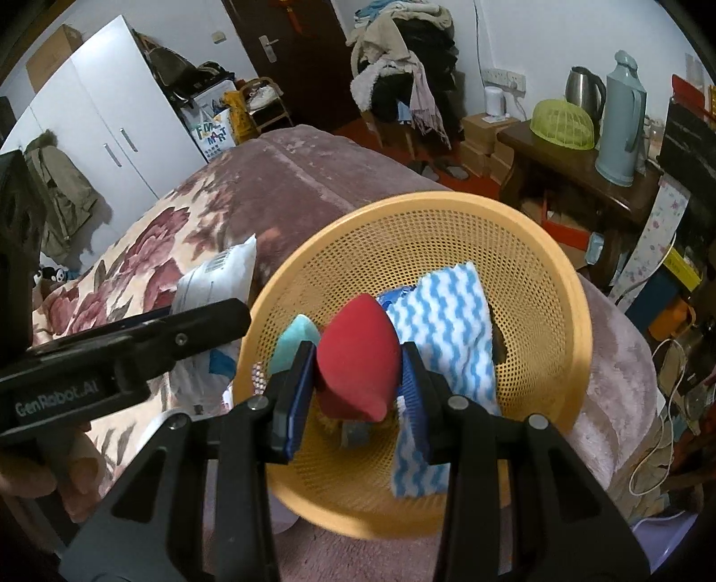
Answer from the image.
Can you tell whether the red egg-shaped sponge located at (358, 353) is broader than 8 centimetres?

no

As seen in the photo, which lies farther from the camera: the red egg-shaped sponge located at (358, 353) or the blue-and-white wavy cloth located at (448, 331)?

blue-and-white wavy cloth

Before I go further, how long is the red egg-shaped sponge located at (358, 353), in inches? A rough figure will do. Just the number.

2

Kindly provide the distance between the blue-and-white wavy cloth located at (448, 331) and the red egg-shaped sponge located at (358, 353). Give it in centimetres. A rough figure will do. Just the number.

11

